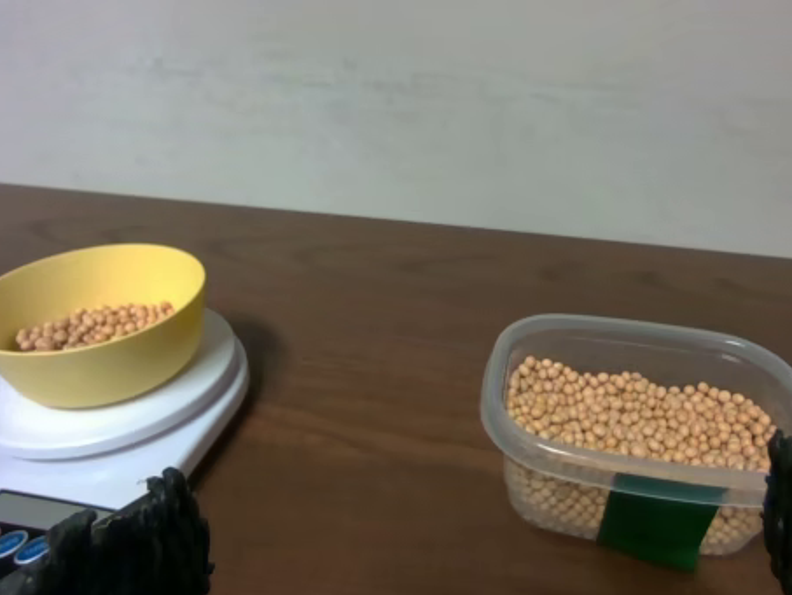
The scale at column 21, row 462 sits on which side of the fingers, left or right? Left.
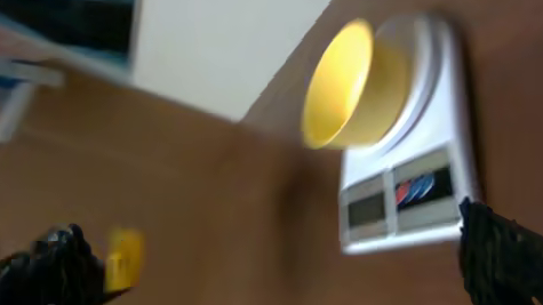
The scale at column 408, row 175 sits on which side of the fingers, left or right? Right.
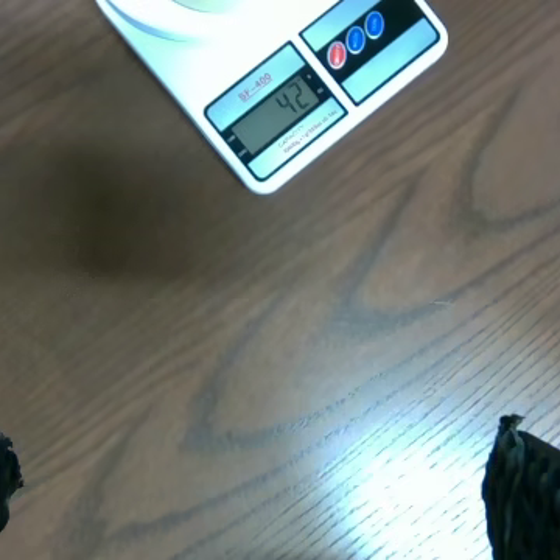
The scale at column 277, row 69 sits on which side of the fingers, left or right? Right.
